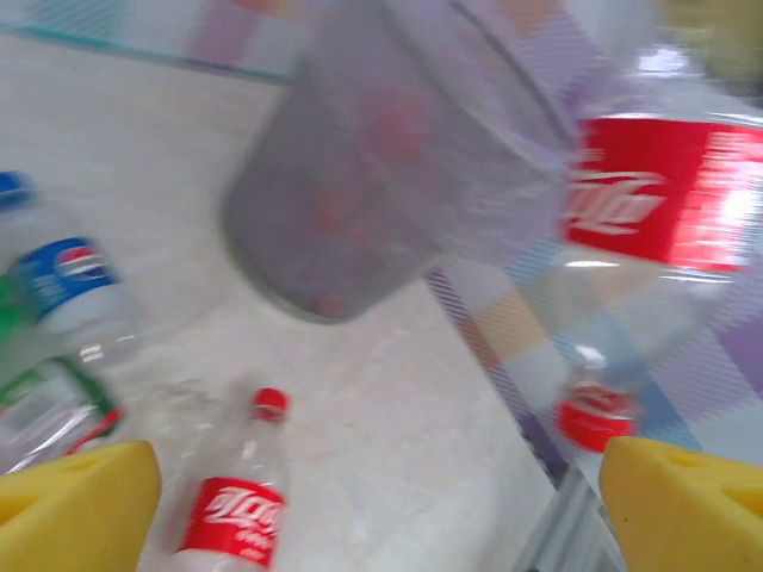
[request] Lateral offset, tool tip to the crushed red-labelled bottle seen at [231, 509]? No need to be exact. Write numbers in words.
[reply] Left ninety millimetres
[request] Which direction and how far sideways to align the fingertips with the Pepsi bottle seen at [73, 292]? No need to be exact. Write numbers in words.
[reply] Left one hundred ninety-seven millimetres
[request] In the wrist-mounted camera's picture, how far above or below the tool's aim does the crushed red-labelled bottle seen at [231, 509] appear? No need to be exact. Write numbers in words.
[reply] Down one hundred eighty-two millimetres
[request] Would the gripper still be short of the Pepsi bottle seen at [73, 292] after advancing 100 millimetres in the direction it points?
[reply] Yep
